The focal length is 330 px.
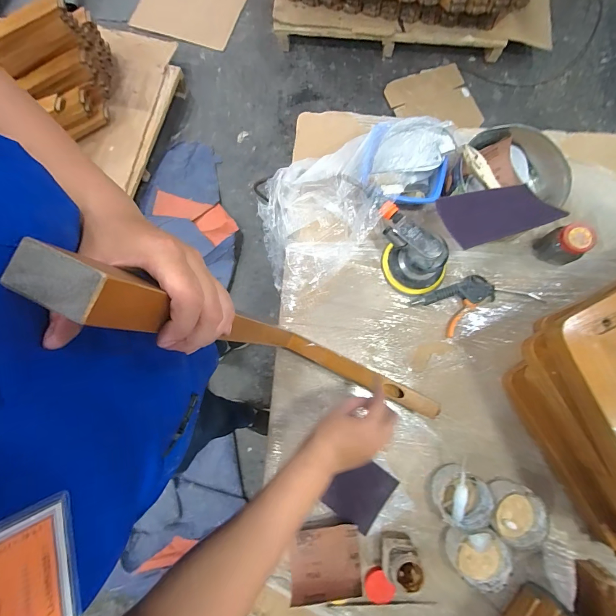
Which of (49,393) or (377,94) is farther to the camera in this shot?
(377,94)

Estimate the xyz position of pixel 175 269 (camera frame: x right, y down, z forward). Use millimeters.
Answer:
(-83, -24, 206)

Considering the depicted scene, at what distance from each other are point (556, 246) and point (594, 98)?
1522 millimetres

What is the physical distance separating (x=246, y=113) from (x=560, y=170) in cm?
138.2

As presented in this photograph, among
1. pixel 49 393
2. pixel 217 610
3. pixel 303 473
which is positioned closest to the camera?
pixel 49 393

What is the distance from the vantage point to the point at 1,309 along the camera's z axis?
0.168m

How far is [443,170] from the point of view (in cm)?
60.7

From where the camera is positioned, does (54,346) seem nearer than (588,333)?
Yes

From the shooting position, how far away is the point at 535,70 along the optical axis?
4.893ft

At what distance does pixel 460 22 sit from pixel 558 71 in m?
0.540

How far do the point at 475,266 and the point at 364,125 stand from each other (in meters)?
0.358

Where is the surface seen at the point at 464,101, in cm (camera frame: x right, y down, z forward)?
(70.9, -93.7, 149.5)

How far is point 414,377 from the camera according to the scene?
58.1 centimetres

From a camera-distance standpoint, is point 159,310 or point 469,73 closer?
point 159,310

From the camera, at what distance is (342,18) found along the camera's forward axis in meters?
1.450

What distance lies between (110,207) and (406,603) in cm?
67.4

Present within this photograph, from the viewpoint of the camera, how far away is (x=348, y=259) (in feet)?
2.016

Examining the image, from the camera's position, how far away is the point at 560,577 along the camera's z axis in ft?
1.718

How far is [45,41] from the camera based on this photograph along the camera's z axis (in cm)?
119.6

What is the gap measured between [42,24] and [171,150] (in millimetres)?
543

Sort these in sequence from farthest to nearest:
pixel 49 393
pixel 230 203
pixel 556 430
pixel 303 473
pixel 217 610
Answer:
1. pixel 230 203
2. pixel 556 430
3. pixel 303 473
4. pixel 217 610
5. pixel 49 393

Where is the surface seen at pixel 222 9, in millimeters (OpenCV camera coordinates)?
(-417, -1445, 1595)

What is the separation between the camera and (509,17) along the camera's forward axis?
132.9 cm
